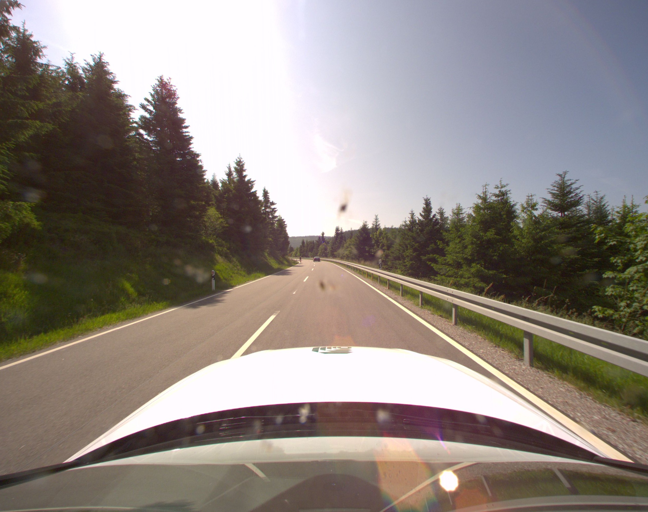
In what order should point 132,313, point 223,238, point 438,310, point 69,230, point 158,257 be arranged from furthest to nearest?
1. point 223,238
2. point 158,257
3. point 69,230
4. point 132,313
5. point 438,310

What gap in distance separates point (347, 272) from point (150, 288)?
1547 cm

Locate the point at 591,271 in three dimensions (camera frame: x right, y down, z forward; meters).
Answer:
(15.23, 0.97, 14.04)

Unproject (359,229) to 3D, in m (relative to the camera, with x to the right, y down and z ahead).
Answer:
(6.46, -5.22, 51.12)

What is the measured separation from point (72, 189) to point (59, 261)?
7.30 meters

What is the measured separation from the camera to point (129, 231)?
13.6m

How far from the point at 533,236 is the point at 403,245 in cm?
2040

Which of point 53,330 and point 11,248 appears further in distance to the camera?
point 11,248

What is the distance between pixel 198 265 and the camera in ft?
54.2

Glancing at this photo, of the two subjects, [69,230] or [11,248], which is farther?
[69,230]

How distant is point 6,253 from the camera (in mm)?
7272

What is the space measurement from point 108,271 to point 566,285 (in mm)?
22617

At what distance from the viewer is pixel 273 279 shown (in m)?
17.8

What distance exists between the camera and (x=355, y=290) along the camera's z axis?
10566mm

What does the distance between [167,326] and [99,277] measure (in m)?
5.61

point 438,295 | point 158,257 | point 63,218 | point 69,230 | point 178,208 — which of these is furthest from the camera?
point 178,208

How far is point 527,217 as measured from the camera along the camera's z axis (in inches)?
591

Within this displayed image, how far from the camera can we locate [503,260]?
1432cm

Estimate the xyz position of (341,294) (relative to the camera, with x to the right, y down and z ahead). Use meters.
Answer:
(0.50, 1.56, 9.73)

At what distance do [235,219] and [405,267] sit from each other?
69.8 feet

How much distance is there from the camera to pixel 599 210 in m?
17.5

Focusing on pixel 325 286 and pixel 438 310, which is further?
pixel 325 286

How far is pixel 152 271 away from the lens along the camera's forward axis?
38.7 feet
